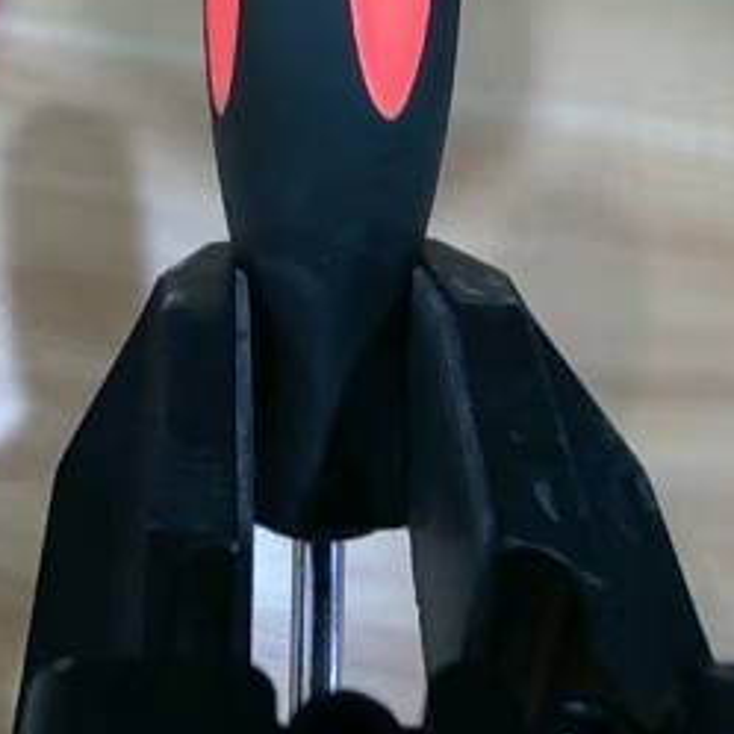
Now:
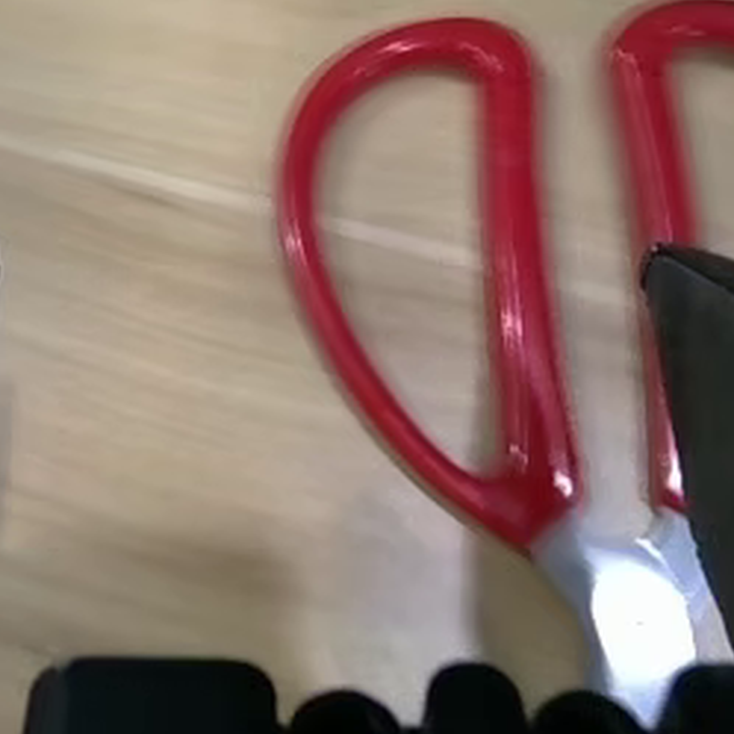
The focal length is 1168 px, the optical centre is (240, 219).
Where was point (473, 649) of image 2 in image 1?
out of view
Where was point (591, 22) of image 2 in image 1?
out of view
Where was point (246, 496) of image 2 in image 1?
out of view
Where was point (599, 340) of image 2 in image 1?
out of view
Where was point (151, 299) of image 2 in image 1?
out of view
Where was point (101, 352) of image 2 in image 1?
out of view
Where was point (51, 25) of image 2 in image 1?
out of view
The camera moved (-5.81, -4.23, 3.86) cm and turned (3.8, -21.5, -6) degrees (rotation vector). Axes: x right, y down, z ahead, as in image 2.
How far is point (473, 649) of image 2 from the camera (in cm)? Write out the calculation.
Match in image 1: out of view, so can't triangulate
Depth by eye ~ 16.3 cm
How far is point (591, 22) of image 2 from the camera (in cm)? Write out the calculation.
Match in image 1: out of view, so can't triangulate
Depth by eye ~ 19.8 cm
